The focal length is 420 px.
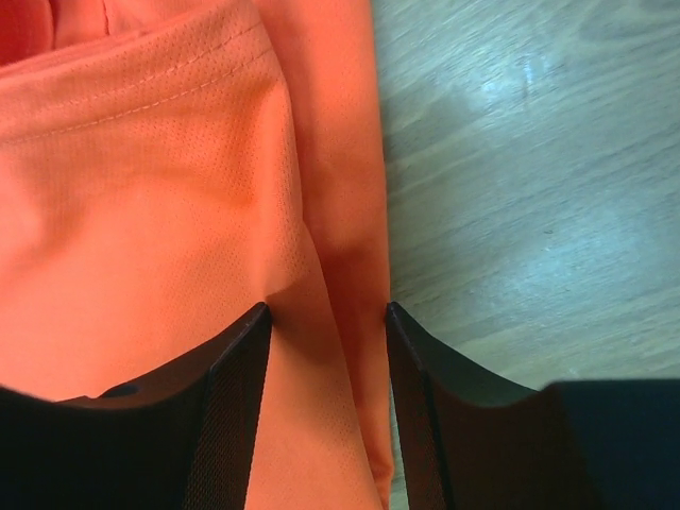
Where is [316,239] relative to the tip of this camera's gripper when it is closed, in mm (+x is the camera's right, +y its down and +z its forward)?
(-4, -26, 3)

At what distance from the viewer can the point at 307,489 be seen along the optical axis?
17.6 centimetres

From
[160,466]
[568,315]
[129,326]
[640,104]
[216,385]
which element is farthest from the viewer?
[129,326]

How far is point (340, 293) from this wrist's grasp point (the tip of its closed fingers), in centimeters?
1.2

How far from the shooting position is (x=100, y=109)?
0.14 metres

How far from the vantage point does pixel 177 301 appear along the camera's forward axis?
0.17 m

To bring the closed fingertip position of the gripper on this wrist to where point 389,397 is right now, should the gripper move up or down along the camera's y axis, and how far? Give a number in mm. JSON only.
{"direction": "down", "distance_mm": 38}

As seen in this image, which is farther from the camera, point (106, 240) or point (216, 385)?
point (106, 240)

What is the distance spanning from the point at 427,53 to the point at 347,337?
0.342 feet

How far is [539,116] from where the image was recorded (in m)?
0.13

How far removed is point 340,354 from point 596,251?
9.7 cm

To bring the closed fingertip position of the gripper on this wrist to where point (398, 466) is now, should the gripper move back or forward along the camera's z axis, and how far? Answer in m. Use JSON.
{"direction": "forward", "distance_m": 0.033}

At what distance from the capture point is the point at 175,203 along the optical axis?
6.18 inches

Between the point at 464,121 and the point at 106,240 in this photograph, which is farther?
the point at 106,240

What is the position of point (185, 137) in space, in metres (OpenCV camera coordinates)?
(-0.054, -0.041, 0.143)

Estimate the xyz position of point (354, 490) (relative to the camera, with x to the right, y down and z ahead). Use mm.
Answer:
(5, 95, 169)

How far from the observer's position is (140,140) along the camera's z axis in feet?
0.48

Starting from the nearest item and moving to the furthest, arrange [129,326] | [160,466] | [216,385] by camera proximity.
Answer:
[160,466]
[216,385]
[129,326]

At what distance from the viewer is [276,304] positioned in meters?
0.15

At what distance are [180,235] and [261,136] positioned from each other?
51 mm

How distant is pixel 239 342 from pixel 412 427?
47mm

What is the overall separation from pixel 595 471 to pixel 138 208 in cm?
16.6

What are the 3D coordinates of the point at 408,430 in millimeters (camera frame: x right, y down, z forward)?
(16, 42, 100)

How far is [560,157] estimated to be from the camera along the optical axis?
0.14m

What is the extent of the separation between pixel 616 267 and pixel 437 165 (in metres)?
0.07

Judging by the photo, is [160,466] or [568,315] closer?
[160,466]

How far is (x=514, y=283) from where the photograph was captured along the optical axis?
149 millimetres
